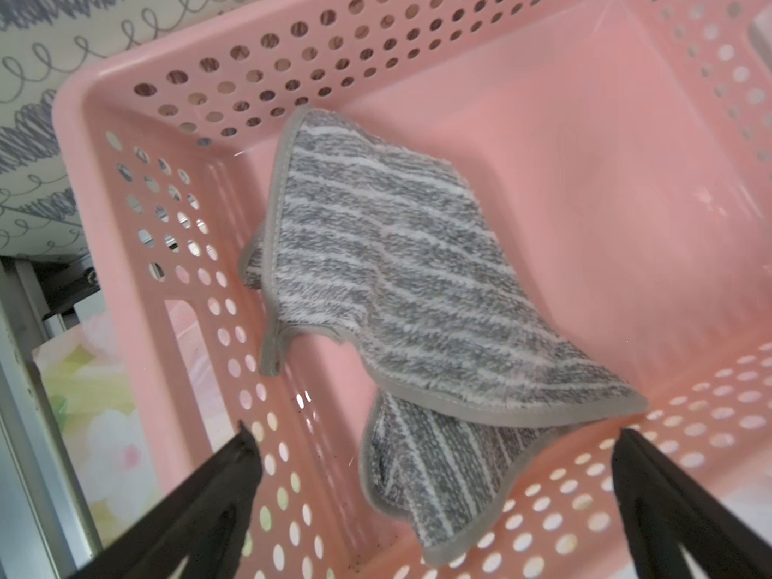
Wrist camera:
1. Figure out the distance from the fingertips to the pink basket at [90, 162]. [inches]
6.6 inches.
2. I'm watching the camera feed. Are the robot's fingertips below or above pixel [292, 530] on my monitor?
Above.
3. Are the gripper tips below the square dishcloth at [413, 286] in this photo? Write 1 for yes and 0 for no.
1.
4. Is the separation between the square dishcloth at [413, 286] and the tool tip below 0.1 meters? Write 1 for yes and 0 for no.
1
